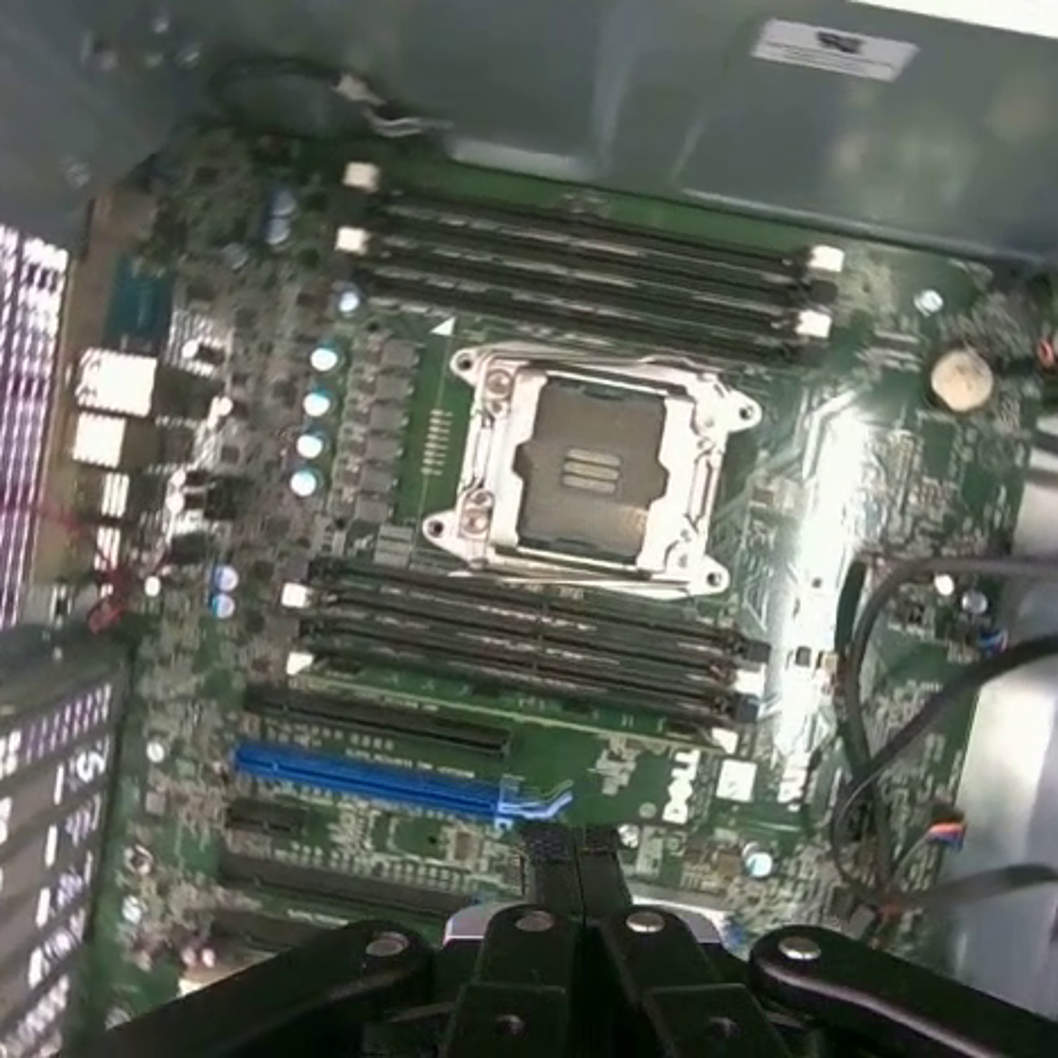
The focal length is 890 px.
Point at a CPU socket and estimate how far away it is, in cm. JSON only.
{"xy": [591, 453], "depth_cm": 29.8}
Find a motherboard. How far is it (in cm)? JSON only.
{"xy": [536, 475], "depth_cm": 29.9}
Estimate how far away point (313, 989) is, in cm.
9.0
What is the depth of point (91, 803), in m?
0.298
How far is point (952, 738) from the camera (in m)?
0.304
